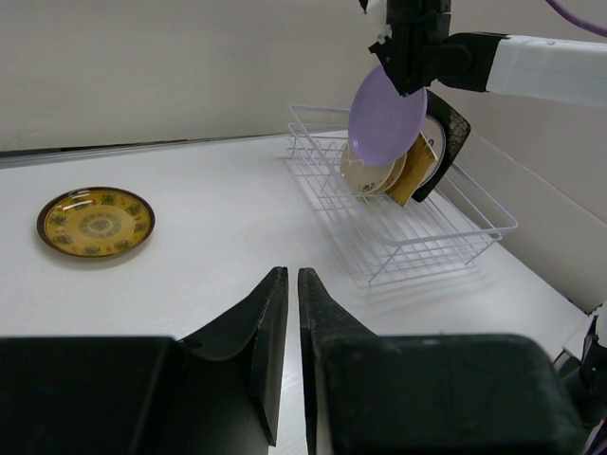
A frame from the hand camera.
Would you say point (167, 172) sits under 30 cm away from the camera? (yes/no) No
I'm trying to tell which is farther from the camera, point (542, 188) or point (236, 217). Point (542, 188) is the more distant one.
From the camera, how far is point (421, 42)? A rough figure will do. Maybe 42 cm.
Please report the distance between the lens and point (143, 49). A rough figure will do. Roughly 62 cm.
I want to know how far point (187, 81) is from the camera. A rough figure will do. I'd say 70 cm.
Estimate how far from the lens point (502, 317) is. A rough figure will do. Somewhere near 63 cm.
